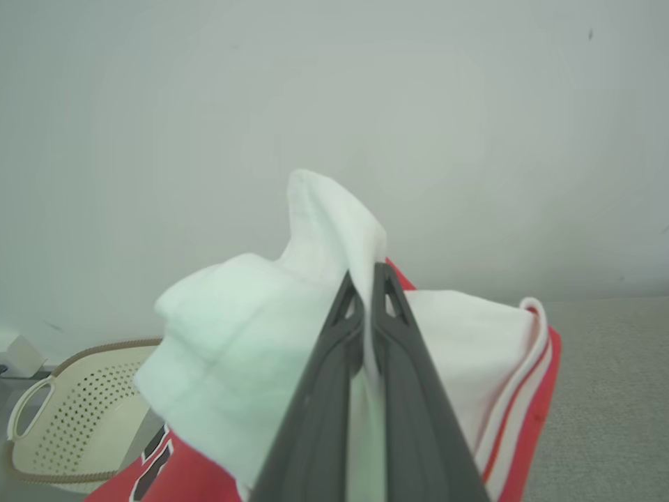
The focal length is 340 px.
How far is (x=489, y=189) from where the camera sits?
39.0cm

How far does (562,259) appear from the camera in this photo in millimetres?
437

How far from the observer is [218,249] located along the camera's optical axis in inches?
17.57

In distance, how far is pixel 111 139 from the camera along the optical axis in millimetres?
371

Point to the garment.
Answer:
(245,363)

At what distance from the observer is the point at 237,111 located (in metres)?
0.353

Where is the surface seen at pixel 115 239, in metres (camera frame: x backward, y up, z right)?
(-0.439, 0.014, -0.277)

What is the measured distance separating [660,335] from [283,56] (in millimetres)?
436

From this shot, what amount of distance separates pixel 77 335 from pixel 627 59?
31.51 inches

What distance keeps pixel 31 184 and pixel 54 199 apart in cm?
2.7

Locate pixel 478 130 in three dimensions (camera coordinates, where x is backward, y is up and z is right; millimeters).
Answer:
(-354, 131, 155)

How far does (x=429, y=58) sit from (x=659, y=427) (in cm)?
35.9

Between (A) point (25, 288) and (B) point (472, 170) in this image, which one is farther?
(A) point (25, 288)

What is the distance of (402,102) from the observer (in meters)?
0.343

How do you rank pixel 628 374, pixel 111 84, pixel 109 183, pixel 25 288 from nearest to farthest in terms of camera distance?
pixel 628 374 → pixel 111 84 → pixel 109 183 → pixel 25 288

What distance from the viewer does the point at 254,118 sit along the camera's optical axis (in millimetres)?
356

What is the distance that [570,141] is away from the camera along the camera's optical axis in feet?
1.161
